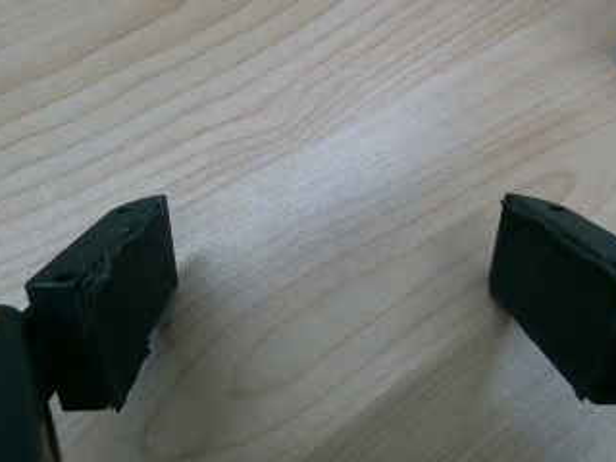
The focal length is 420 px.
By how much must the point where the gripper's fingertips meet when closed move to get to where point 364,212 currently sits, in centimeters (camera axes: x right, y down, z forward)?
(1.0, 0.0, 0.1)

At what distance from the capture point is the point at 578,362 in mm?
69

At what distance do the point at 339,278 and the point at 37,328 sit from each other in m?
0.062

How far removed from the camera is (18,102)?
12.2 centimetres

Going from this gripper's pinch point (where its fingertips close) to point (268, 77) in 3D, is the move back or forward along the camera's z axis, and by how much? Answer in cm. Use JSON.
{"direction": "forward", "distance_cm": 1.9}

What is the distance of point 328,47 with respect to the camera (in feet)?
0.437

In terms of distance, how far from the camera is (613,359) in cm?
6.4

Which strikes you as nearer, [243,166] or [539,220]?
[539,220]

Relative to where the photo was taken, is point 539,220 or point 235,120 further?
point 235,120

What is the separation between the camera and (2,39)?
0.132 metres

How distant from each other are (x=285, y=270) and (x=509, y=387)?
0.185 feet

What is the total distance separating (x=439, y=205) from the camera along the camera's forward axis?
11.0 centimetres

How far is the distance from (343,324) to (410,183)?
0.042 m

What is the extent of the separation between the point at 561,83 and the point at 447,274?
0.076m

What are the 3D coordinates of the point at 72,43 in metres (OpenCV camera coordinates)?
(-0.075, -0.060, 0.132)

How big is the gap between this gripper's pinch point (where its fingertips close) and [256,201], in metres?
0.018

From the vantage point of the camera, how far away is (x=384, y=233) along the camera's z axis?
10.6 centimetres

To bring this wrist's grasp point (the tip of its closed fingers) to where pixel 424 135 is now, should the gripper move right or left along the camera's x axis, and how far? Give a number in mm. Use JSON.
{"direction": "right", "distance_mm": 29}

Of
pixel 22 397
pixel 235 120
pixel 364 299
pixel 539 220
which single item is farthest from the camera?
pixel 235 120

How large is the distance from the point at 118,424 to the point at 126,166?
0.065 meters

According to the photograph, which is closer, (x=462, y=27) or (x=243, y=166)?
(x=243, y=166)

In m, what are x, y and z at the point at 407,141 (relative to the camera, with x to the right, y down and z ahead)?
(0.028, -0.025, 0.118)

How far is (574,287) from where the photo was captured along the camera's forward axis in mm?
69

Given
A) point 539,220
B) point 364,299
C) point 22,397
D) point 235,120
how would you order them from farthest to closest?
point 235,120 → point 364,299 → point 539,220 → point 22,397

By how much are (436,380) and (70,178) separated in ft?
0.345

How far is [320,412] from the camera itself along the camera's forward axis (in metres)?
0.089

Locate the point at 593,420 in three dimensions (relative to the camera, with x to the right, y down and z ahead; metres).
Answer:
(0.061, 0.041, 0.089)
